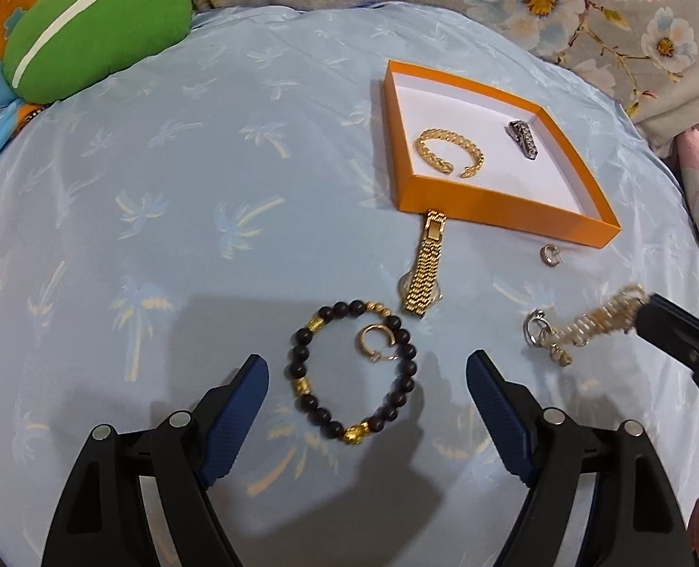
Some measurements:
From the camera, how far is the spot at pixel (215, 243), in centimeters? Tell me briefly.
Looking through the camera, the spot at pixel (215, 243) is about 16.2 centimeters away.
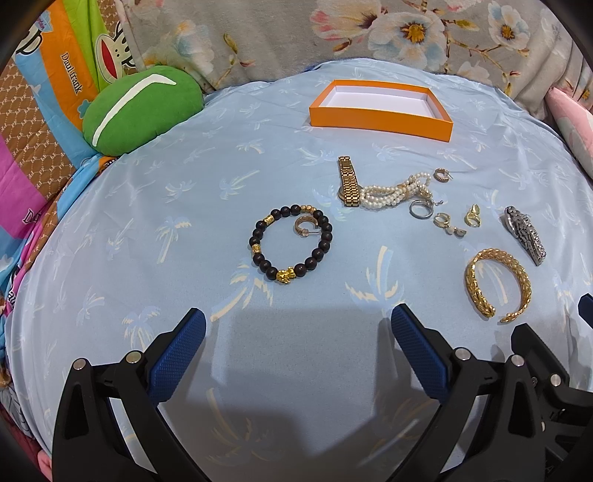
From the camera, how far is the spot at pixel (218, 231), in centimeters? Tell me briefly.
Looking through the camera, the spot at pixel (218, 231) is about 18.2 centimeters away.
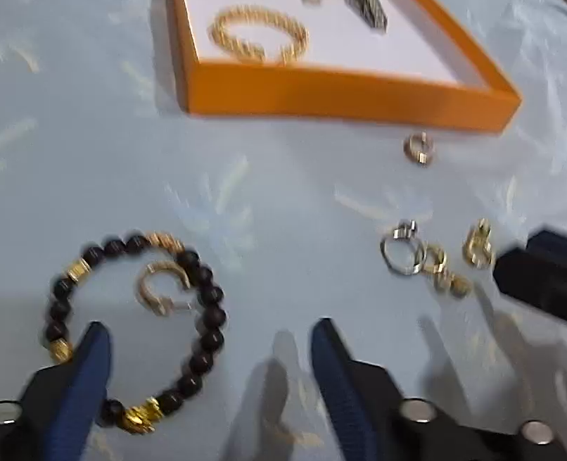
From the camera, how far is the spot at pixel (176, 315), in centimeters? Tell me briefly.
Looking through the camera, the spot at pixel (176, 315) is about 14.0 centimeters away.
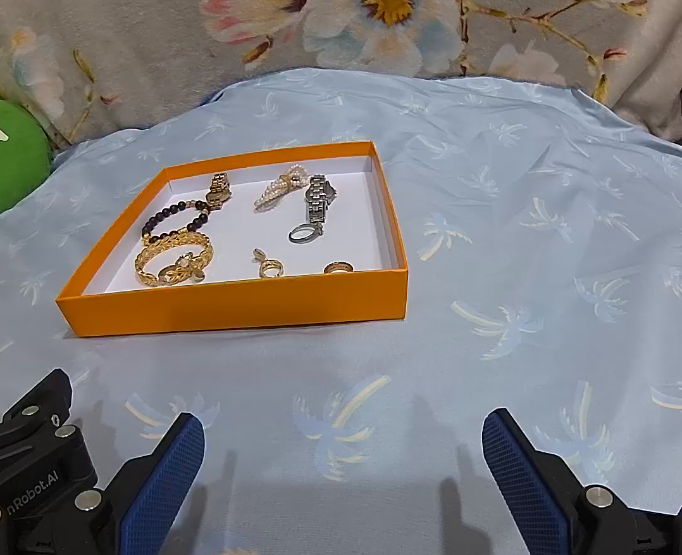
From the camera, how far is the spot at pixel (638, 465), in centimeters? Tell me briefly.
Looking through the camera, the spot at pixel (638, 465) is about 11.8 centimeters away.
